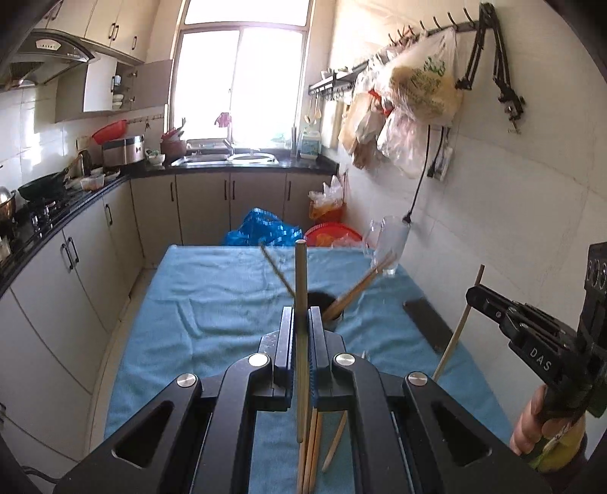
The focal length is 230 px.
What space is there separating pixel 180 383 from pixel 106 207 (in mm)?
1421

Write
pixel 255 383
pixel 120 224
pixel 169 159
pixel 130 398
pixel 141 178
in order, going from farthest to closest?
pixel 169 159
pixel 141 178
pixel 120 224
pixel 130 398
pixel 255 383

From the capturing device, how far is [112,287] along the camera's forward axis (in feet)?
3.409

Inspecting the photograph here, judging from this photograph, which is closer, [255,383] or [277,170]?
[255,383]

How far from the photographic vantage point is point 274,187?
149.4 cm

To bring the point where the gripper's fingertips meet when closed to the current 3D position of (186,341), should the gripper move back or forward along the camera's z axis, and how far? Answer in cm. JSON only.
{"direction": "forward", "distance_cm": 23.9}

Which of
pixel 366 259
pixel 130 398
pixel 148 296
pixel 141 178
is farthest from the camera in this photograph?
pixel 141 178

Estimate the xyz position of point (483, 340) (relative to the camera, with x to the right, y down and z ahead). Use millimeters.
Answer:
(515, 247, 478)

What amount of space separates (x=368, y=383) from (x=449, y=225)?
73.2 centimetres

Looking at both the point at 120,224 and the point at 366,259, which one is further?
the point at 120,224

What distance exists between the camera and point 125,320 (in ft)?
3.679

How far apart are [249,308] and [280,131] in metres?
1.830

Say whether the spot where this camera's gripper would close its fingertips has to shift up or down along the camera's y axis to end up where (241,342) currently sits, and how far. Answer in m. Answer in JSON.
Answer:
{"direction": "down", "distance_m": 0.128}

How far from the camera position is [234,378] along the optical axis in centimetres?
6.8

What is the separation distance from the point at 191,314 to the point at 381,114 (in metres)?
1.033

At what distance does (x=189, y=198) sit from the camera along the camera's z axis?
140.0cm

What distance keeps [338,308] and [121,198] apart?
1.493 metres

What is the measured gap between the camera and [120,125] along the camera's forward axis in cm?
121.8

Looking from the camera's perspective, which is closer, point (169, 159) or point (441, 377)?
point (441, 377)

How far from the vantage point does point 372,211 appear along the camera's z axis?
3.648ft

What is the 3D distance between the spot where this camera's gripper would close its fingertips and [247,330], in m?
0.330

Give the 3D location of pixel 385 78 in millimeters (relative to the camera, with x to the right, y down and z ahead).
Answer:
(249, -521, 517)

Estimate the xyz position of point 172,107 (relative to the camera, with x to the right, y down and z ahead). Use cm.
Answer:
(-112.4, -127.0, 150.8)

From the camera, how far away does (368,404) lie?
0.186 feet

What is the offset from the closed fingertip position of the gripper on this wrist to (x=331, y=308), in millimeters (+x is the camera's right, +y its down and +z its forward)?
(48, 56, 246)

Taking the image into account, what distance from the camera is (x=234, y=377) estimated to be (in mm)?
69

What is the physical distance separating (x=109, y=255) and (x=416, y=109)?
1.598 meters
